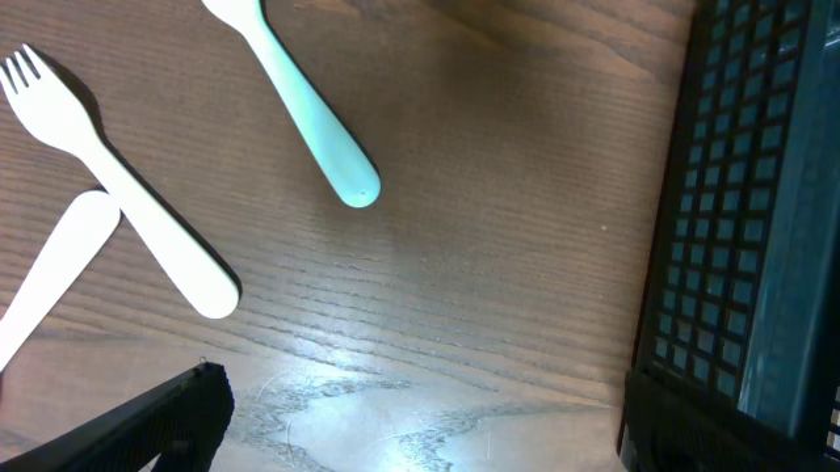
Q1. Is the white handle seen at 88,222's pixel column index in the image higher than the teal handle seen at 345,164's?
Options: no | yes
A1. no

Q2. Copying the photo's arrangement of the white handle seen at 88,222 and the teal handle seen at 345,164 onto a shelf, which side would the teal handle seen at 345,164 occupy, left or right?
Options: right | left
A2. right

